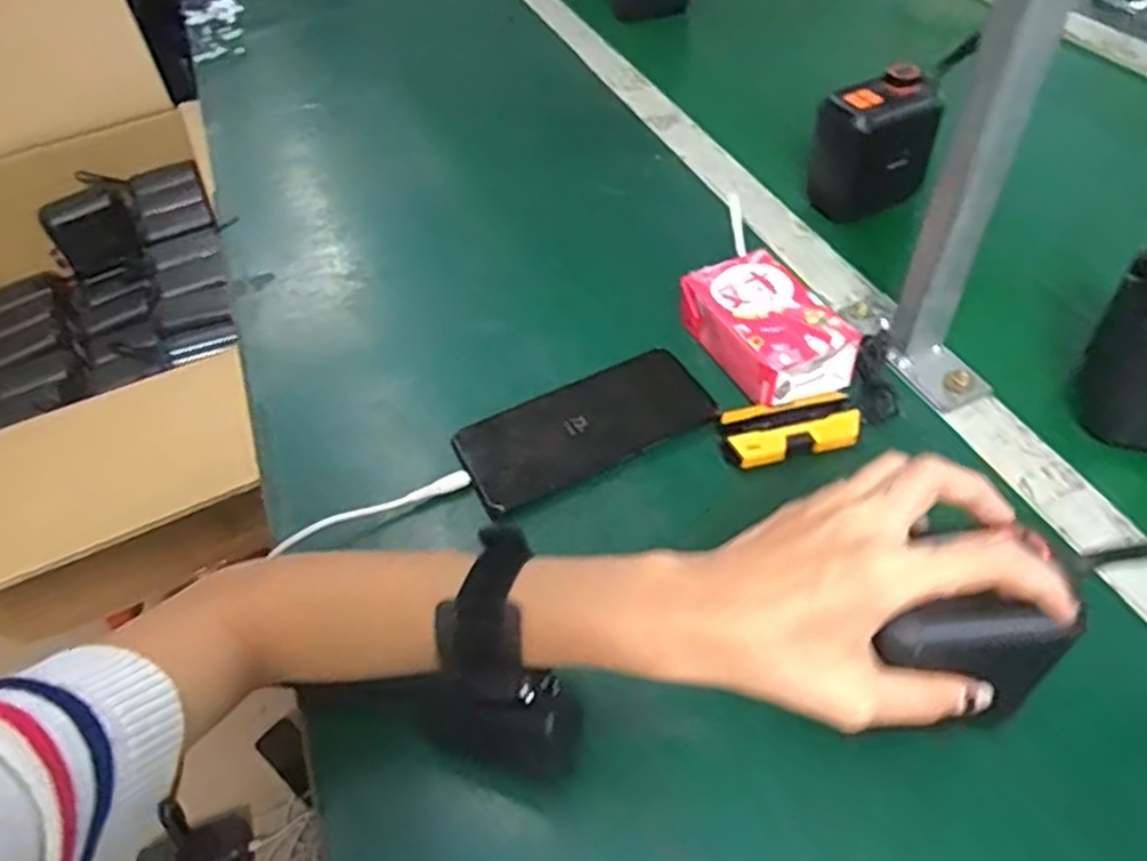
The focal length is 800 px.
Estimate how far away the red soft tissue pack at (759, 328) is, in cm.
51.3
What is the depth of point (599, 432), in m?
0.486
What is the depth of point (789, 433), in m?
0.460
